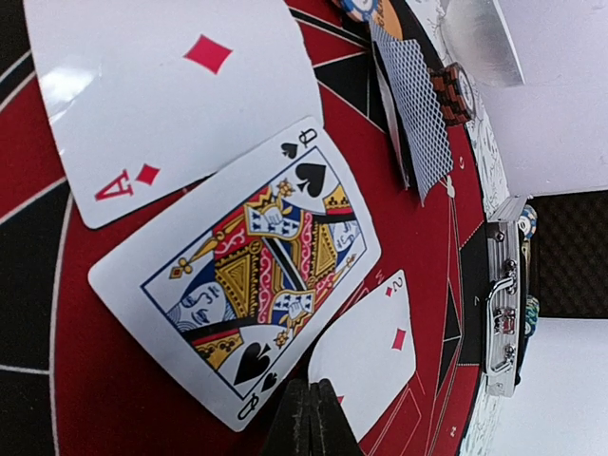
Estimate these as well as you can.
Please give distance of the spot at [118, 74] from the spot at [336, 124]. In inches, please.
3.2 inches
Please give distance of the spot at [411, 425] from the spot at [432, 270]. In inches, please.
3.6 inches
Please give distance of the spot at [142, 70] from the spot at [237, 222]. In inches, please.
1.8 inches
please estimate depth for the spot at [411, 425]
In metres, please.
0.155 metres
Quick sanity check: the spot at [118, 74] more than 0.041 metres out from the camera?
yep
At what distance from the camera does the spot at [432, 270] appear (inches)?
6.9 inches
